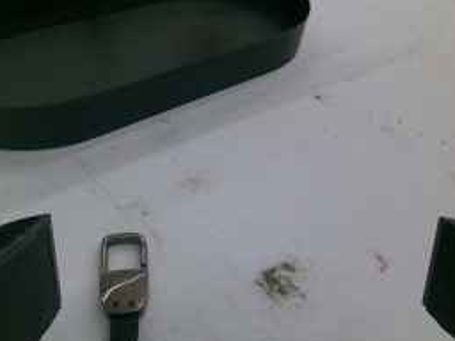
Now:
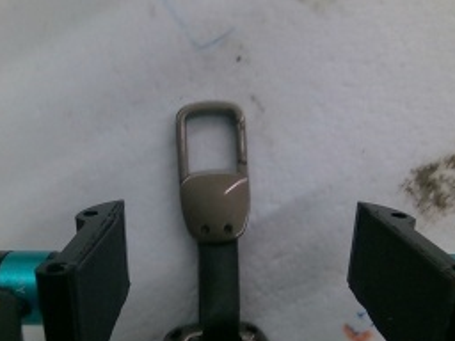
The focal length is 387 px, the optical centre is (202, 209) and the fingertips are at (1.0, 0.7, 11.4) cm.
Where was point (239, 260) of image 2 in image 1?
[142, 336]
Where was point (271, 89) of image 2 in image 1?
[164, 229]
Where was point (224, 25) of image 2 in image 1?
[136, 197]
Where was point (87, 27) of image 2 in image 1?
[51, 198]
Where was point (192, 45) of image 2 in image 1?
[116, 207]
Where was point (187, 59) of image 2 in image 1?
[112, 214]
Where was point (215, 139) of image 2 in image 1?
[127, 257]
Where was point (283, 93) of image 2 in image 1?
[172, 231]
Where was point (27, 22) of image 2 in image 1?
[12, 195]
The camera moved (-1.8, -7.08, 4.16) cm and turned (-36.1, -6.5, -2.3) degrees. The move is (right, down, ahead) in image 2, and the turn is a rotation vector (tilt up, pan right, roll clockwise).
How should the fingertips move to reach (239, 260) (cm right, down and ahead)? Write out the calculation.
Match in image 1: (142, 336)
Lens distortion: small
With the camera's turn undone = (142, 336) rotated by (36.1, 6.5, 2.3) degrees = (188, 82)
Disparity in y = 82 − 260 = -178 px
Pixels from centre = 82 − 209 = -127 px
Depth = (focal length × move down − pixels from centre × move ahead) / disparity = (387 × (-7.08) − (-127) × 4.16) / (-178) = (-2739.96 − (-528.32)) / (-178) = -2211.64 / (-178) = 12.4 cm
Right of the camera = (x − centre x) × depth / focal length = (239 − 202) × 12.4 / 387 = 1.2 cm
Down from the camera = (y − centre y) × depth / focal length = (260 − 209) × 12.4 / 387 = 1.6 cm
From the fingertips = (right, down, depth) − fingertips = (1.2, 1.6, 12.4) − (1.0, 0.7, 11.4) = (0.2, 0.9, 1.0) cm
Would the fingertips close on that exact spot? maybe
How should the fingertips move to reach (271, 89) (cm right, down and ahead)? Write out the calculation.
Match in image 1: (164, 229)
Lens distortion: small
With the camera's turn undone = (164, 229) rotated by (36.1, 6.5, 2.3) degrees = (211, -44)
Disparity in y = -44 − 89 = -133 px
Pixels from centre = -44 − 209 = -253 px
Depth = (focal length × move down − pixels from centre × move ahead) / disparity = (387 × (-7.08) − (-253) × 4.16) / (-133) = (-2739.96 − (-1052.48)) / (-133) = -1687.48 / (-133) = 12.7 cm
Right of the camera = (x − centre x) × depth / focal length = (271 − 202) × 12.7 / 387 = 2.3 cm
Down from the camera = (y − centre y) × depth / focal length = (89 − 209) × 12.7 / 387 = -3.9 cm
From the fingertips = (right, down, depth) − fingertips = (2.3, -3.9, 12.7) − (1.0, 0.7, 11.4) = (1.3, -4.6, 1.3) cm
Would the fingertips close on that exact spot? no
